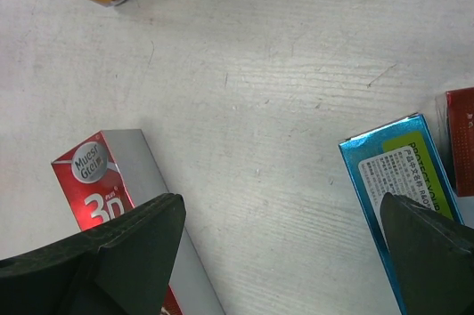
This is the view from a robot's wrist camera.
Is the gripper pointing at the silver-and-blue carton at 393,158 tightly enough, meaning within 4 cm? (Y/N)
N.
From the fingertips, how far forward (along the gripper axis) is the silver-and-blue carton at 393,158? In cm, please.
3.5
